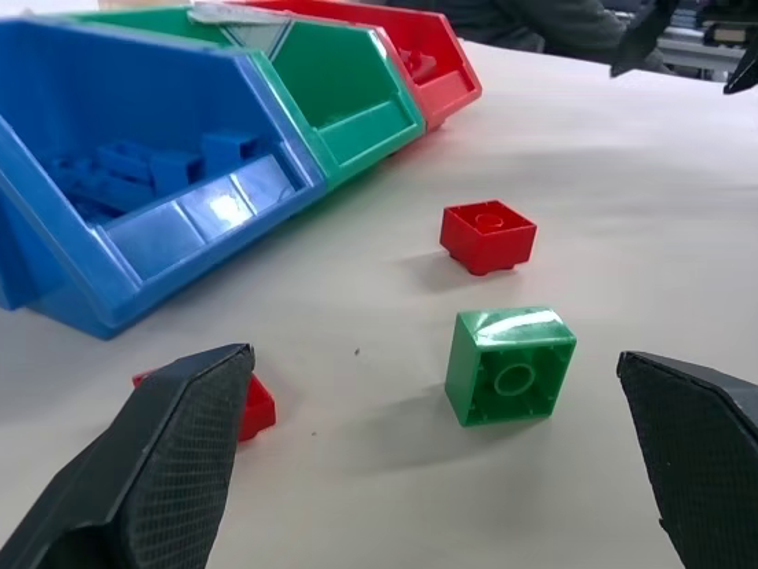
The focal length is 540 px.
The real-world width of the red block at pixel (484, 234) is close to 4.4 cm.
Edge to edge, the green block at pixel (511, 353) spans 3.7 cm.
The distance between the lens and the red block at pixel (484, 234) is 25.1 cm.
